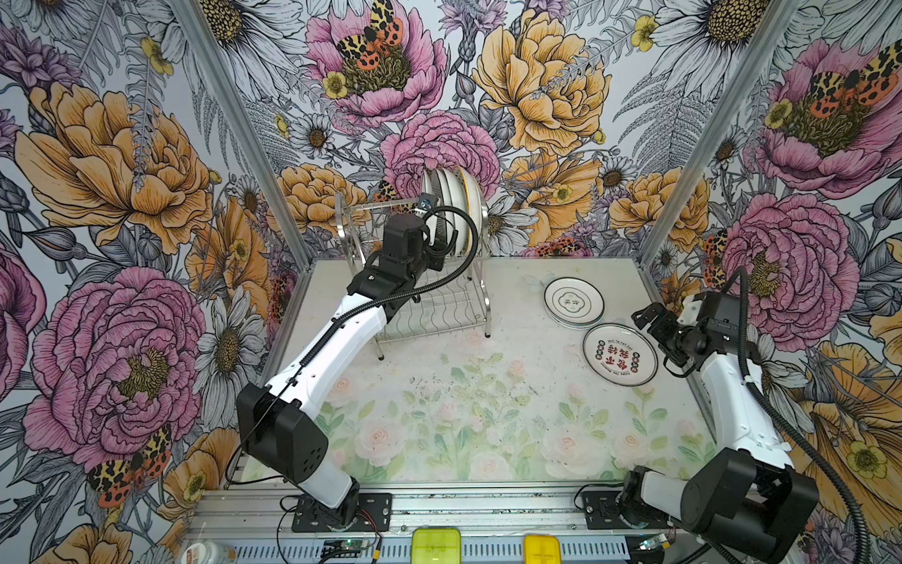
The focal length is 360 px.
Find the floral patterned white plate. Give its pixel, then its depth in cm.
(614, 350), 100.8 cm
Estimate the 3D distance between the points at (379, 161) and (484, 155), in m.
0.29
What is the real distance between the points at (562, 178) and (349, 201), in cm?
64.6
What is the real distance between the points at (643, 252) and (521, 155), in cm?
59.0
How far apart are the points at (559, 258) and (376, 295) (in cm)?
89.9
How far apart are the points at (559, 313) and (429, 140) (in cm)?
61.3
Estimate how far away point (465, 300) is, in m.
1.06
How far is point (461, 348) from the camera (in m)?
1.03
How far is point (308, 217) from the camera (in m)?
1.14
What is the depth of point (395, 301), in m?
0.56
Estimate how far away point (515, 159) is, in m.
1.00
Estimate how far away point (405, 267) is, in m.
0.58
